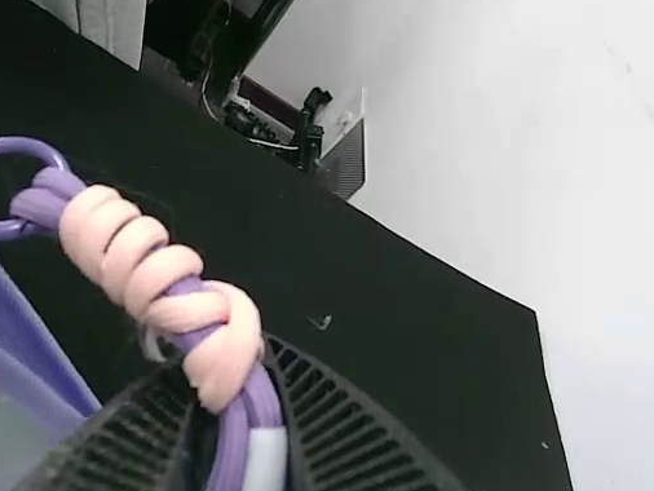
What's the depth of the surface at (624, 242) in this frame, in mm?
About 759 mm
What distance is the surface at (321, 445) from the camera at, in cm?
About 9.4 cm
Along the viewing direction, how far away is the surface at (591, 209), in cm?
About 82.2 cm
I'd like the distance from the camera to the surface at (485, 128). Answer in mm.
About 1111 mm
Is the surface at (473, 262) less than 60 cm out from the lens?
No
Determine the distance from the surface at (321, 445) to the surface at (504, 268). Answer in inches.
About 34.0 in
